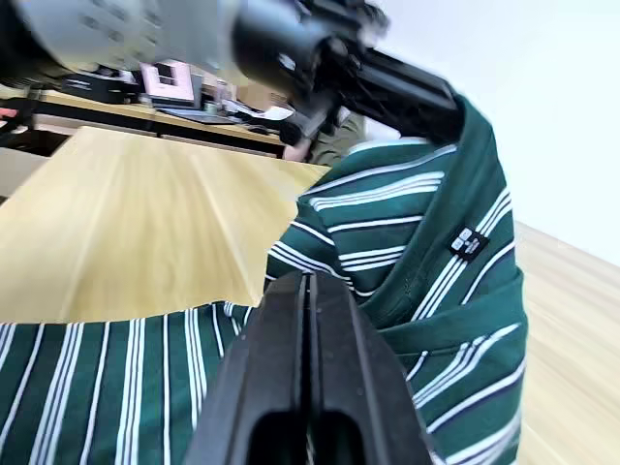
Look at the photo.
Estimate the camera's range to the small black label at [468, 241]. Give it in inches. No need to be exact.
6 inches
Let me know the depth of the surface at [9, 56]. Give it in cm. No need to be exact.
18 centimetres
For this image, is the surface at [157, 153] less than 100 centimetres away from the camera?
yes
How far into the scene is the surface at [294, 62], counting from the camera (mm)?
168 millimetres
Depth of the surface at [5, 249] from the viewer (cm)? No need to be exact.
26 centimetres
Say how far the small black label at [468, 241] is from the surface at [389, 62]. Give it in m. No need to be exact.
0.11 metres
